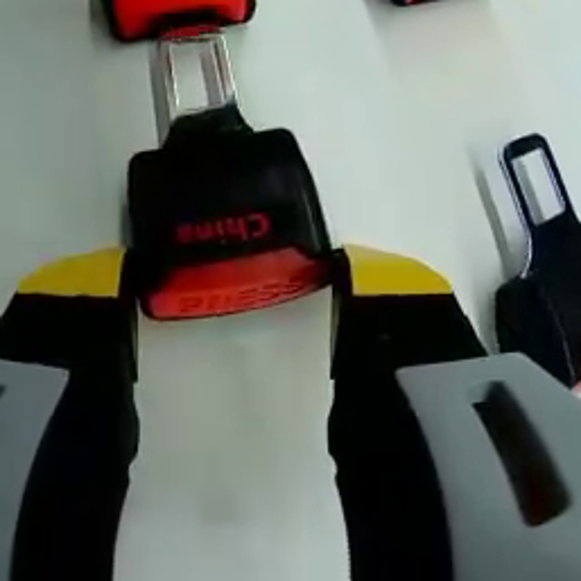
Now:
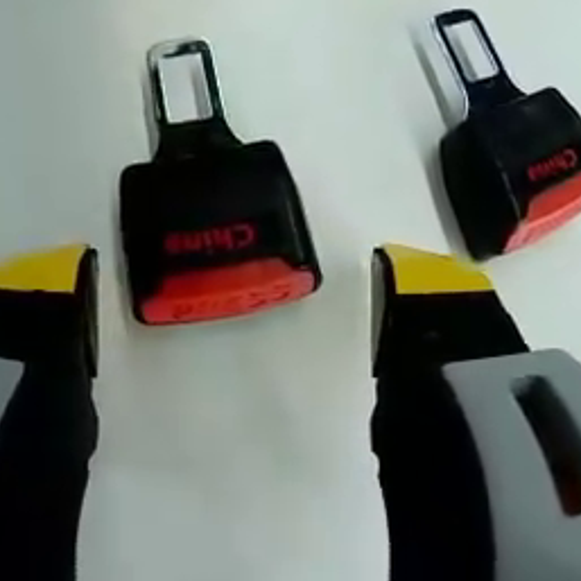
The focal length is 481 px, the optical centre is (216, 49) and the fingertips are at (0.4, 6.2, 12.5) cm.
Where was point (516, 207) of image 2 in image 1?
[570, 374]
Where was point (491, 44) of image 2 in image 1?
[559, 173]
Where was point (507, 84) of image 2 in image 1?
[573, 223]
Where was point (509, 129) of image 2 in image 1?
[572, 283]
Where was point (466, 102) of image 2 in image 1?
[530, 249]
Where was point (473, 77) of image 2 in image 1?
[539, 219]
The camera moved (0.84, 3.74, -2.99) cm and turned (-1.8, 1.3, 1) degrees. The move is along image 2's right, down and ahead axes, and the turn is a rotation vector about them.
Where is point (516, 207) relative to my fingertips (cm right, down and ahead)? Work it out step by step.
Same point in image 1: (570, 374)
Lens distortion: too large to triangulate
Depth ≈ 11.5 cm
Right of the camera ≈ 8.8 cm
Down from the camera ≈ 4.6 cm
From the fingertips = (right, down, depth) - fingertips = (8.8, 4.6, 11.5) - (0.4, 6.2, 12.5) = (8.4, -1.6, -1.0) cm
Is that point where the fingertips would close? no
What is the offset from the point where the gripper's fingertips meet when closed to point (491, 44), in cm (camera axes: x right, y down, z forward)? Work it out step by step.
Same point in image 1: (559, 173)
Lens distortion: too large to triangulate
Depth ≈ 16.7 cm
Right of the camera ≈ 10.8 cm
Down from the camera ≈ -0.2 cm
From the fingertips = (right, down, depth) - fingertips = (10.8, -0.2, 16.7) - (0.4, 6.2, 12.5) = (10.4, -6.4, 4.2) cm
Is that point where the fingertips would close? no
